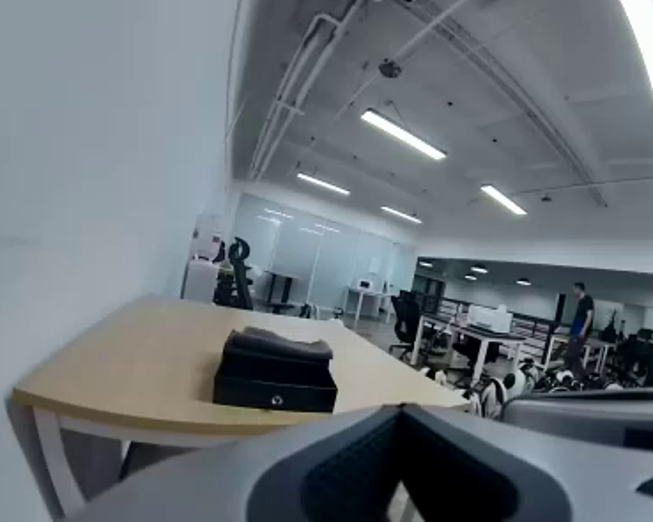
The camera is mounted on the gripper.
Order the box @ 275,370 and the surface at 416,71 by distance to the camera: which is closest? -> box @ 275,370
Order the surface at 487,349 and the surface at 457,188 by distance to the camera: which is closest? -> surface at 487,349
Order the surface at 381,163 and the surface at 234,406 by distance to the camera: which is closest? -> surface at 234,406
